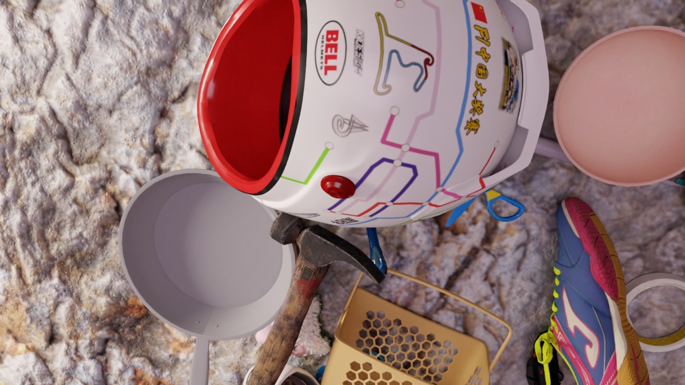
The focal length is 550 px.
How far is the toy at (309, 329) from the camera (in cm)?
69.8
